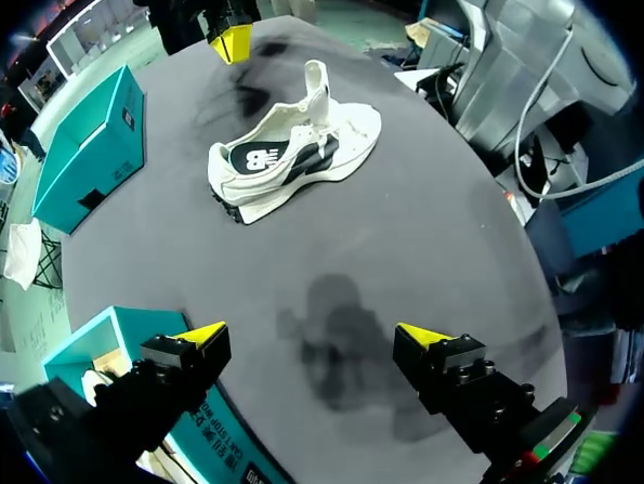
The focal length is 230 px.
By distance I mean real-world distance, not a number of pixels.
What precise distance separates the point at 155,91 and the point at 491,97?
1.019m

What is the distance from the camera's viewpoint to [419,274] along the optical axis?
31.3 cm

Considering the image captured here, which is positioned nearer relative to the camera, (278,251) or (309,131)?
(309,131)

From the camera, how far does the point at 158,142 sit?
37.0 centimetres

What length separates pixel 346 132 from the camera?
30.0 cm

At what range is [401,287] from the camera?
30.7 centimetres

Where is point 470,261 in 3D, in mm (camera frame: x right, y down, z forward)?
(245, 31, 321)

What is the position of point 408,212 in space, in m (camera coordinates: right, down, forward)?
(0.136, -0.046, 0.340)

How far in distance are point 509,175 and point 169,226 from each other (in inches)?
42.07

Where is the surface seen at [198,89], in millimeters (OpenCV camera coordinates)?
(-312, -387, 422)

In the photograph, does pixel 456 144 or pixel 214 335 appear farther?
pixel 456 144

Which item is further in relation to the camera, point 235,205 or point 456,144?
point 456,144

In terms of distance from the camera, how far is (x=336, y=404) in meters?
0.256

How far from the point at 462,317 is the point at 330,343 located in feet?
0.687

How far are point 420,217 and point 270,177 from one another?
234mm

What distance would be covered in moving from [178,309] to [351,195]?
31.6 cm

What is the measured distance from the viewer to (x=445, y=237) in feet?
1.085

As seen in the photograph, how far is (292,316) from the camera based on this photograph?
0.952 ft

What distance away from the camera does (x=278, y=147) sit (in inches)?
11.84

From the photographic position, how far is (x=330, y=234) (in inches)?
12.80

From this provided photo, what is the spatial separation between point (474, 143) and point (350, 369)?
82.2cm

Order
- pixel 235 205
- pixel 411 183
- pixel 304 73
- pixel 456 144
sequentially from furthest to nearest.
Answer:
pixel 304 73 → pixel 456 144 → pixel 411 183 → pixel 235 205

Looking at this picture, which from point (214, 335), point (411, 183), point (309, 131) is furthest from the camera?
point (411, 183)
